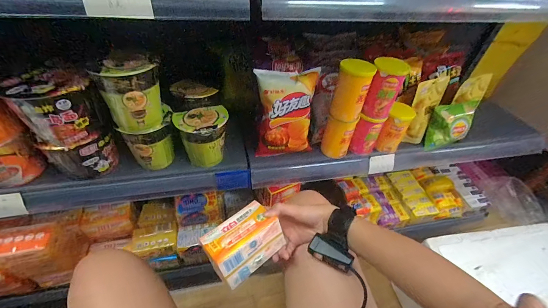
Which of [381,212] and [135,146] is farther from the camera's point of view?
[381,212]

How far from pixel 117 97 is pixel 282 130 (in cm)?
31.5

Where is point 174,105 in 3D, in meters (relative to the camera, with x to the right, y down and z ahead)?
(-0.214, -0.104, 0.547)

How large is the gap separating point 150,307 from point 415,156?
3.546 feet

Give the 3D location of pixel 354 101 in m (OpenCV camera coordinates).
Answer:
(0.165, -0.109, 0.524)

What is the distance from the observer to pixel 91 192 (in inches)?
21.39

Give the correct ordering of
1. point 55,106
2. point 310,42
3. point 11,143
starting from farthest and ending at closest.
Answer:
1. point 310,42
2. point 11,143
3. point 55,106

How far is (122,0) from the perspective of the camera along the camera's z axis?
0.303 meters

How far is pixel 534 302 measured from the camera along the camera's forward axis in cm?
22.5

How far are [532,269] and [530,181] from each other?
0.462 metres

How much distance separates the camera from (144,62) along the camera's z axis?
0.412 meters

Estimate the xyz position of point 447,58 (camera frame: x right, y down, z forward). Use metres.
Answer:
(0.531, -0.292, 0.781)

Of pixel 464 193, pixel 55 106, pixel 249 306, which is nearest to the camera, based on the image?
pixel 55 106

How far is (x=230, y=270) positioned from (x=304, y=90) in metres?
0.364

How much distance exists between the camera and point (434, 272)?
1.069ft

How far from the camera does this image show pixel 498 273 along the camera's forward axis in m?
0.914

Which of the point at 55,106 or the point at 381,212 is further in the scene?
the point at 381,212

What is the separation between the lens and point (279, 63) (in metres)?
0.568

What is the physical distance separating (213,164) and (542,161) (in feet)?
4.276

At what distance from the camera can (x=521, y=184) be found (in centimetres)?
113.2

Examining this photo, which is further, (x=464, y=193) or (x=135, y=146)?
(x=464, y=193)

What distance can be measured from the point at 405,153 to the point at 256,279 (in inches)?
31.42

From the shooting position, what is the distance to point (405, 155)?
110.5cm
